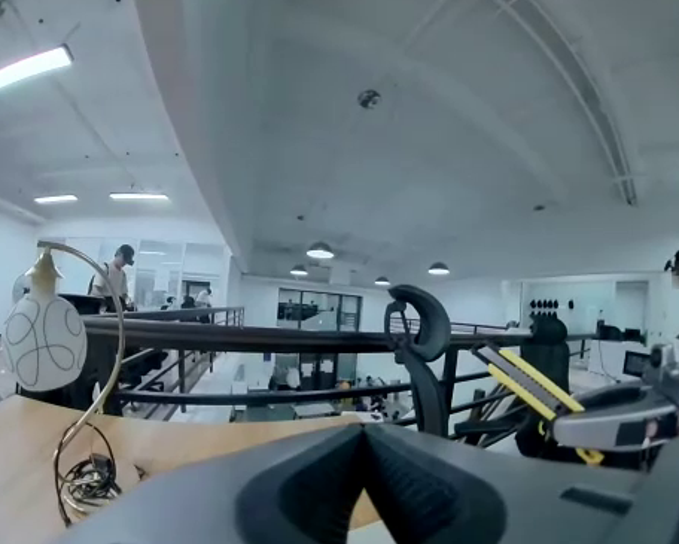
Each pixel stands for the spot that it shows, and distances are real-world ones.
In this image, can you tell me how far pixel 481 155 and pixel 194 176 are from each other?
3532mm

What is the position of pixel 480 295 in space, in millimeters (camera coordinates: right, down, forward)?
(4021, 575, 5665)

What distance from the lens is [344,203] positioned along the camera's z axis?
176.14 inches

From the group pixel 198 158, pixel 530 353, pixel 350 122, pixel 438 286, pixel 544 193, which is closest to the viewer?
pixel 530 353

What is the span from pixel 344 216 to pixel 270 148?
2225 mm

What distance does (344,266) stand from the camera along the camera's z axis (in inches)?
287.11

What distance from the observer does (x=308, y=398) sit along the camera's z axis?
70.9 cm

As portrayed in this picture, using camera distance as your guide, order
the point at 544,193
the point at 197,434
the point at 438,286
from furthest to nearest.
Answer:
the point at 438,286 → the point at 544,193 → the point at 197,434

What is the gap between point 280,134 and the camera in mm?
2902

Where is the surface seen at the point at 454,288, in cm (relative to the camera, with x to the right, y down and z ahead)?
(355.4, 42.6, 637.2)

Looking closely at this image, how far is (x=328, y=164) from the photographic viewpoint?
136.33 inches

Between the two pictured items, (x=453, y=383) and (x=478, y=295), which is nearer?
(x=453, y=383)

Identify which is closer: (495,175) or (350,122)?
(350,122)

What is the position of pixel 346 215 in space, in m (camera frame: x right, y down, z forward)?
(0.135, -1.234, 4.904)

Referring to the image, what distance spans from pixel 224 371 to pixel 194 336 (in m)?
2.976

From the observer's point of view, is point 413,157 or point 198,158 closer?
point 198,158

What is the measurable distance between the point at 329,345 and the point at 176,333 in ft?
1.608

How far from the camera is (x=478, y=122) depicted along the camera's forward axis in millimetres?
2294

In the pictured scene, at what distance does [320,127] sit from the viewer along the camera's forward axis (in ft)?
9.080

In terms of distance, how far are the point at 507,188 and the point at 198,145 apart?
4.295 meters

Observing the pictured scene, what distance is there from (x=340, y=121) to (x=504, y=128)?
6.806 ft

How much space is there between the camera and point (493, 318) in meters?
5.213

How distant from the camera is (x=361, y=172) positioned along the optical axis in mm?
3568
